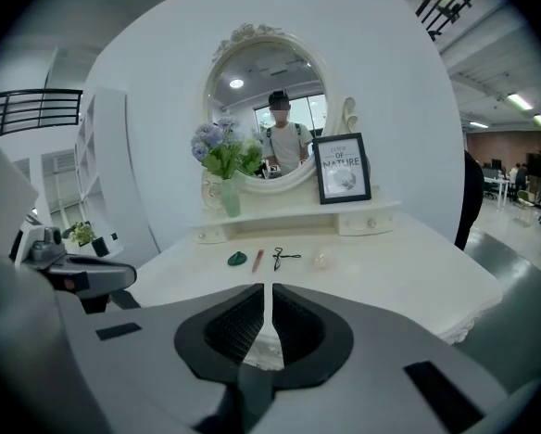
<question>Is the surface at [379, 151] in excess of 20 cm from the lens? True or false?</question>
<answer>True.</answer>
<question>Estimate depth: the surface at [320, 146]. Round it.</question>
<answer>Approximately 39 cm.</answer>
<question>Figure out whether the surface at [220, 202] or the surface at [230, 203] is nearer the camera.</question>
<answer>The surface at [230, 203].</answer>
<question>Assess if the surface at [250, 173] is at a larger distance from the camera than the surface at [328, 285]. True or false?</question>
<answer>True.</answer>
<question>Camera distance of the surface at [185, 161]? Round it.</question>
<answer>Approximately 61 cm.</answer>
<question>How far apart, point to point, are the surface at [230, 203] and the surface at [328, 285]? Round it.</question>
<answer>Approximately 36 cm.</answer>
